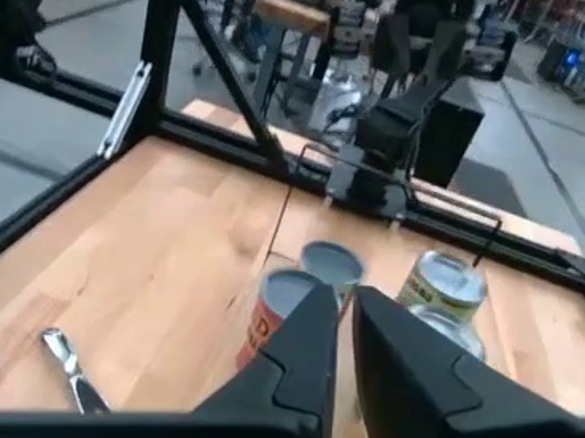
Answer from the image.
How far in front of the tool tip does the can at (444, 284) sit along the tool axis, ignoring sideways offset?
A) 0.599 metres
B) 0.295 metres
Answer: B
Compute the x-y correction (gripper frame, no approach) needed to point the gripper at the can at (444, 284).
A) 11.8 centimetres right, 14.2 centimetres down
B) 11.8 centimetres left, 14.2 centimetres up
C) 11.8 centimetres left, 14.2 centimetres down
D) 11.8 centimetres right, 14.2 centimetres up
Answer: A
